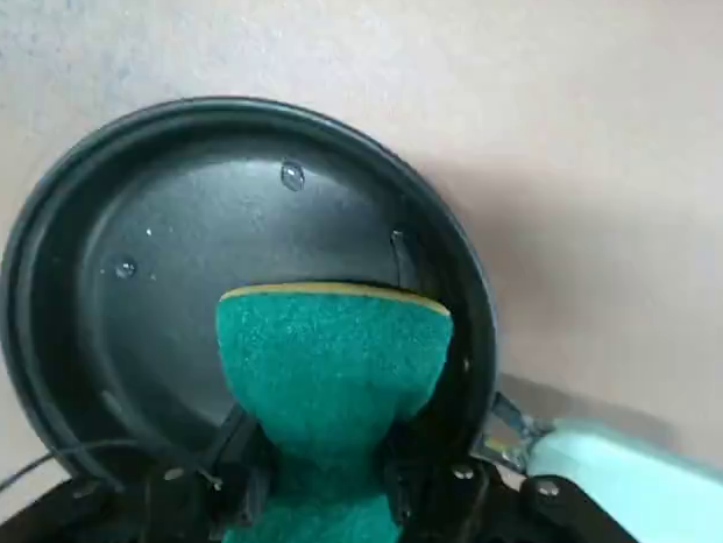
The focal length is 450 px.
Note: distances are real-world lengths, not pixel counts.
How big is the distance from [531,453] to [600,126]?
0.345 feet

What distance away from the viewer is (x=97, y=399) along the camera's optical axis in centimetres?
17.4

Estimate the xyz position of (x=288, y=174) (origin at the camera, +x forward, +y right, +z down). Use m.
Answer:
(0.154, -0.025, -0.033)

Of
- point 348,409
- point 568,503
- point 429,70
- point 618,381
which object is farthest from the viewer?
point 618,381

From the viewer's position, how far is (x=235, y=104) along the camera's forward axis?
0.126 meters

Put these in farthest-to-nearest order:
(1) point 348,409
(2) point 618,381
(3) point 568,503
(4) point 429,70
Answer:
(2) point 618,381 > (4) point 429,70 > (1) point 348,409 > (3) point 568,503

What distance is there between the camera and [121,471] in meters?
0.172

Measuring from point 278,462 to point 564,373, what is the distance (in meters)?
0.107

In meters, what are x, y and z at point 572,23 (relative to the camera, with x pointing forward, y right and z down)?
(0.135, 0.064, -0.075)

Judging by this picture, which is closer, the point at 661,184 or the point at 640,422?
the point at 661,184

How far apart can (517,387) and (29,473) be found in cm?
21.6

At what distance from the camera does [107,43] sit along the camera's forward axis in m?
0.150

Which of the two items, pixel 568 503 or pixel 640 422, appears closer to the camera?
pixel 568 503

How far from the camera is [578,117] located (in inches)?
5.59

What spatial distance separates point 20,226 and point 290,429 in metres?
0.105

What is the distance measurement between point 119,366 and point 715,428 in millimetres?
228

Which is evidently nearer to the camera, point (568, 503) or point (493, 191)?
point (568, 503)

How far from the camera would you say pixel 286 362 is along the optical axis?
0.397 ft

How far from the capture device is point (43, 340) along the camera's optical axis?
0.160m

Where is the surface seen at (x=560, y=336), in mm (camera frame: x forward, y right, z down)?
(162, 72, 23)

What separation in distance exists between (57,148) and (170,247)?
5.3 cm

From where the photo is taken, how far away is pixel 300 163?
5.95 inches

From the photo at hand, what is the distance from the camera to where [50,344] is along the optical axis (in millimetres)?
162
